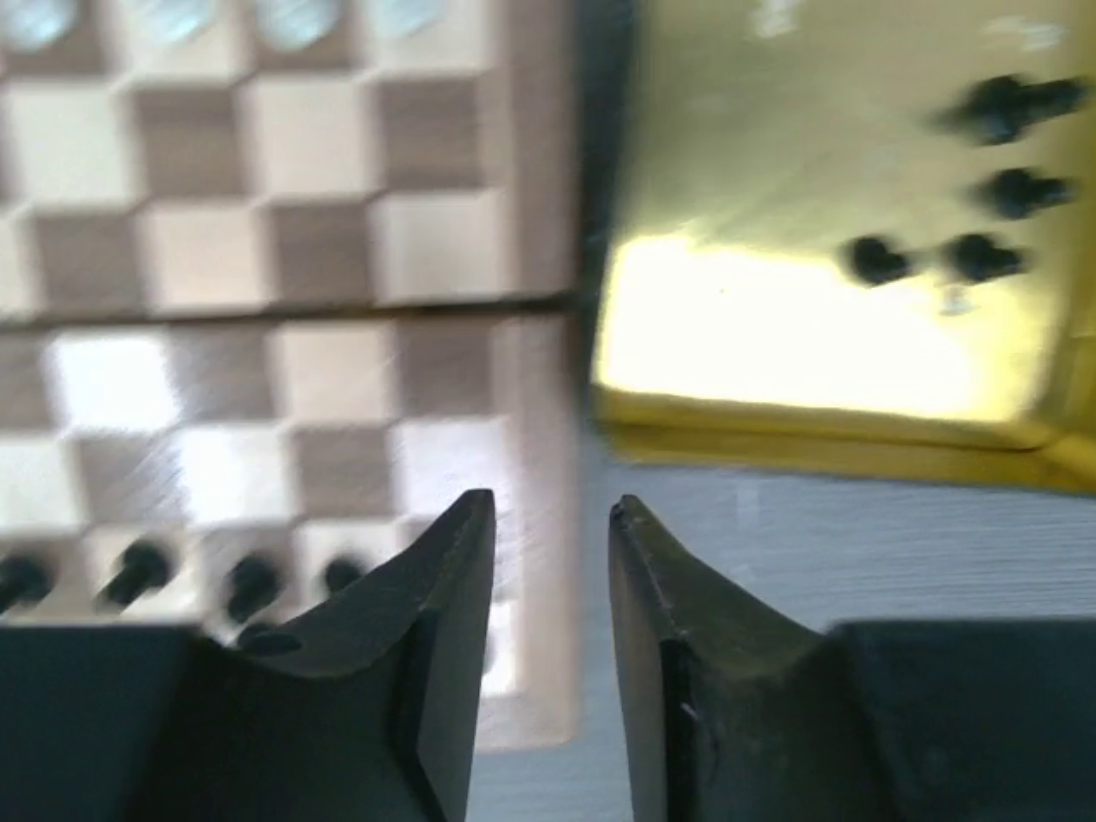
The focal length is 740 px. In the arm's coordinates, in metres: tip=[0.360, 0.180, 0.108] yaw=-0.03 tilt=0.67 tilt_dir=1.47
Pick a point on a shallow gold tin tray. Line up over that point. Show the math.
Shallow gold tin tray: at (1031, 377)
Going straight down, the gripper lands at: (536, 434)
Offset right in the image ≈ 0.166 m
Offset up in the image ≈ 0.011 m
Image right, in the arm's axes = (cos(yaw), sin(yaw)) = (cos(-0.03), sin(-0.03)) = (1.000, -0.030)
Image up, in the arm's axes = (-sin(yaw), cos(yaw)) = (0.030, 1.000)
Move = offset right × image right + offset up × image up = 0.166 × (1.000, -0.030) + 0.011 × (0.030, 1.000) = (0.166, 0.006) m
Goal = tip + move = (0.360, 0.180) + (0.166, 0.006) = (0.526, 0.186) m
Distance to move = √(0.166² + 0.006²) = 0.166 m
Lined up before the move (within 0.02 m)? 0.166 ≥ 0.02, so no
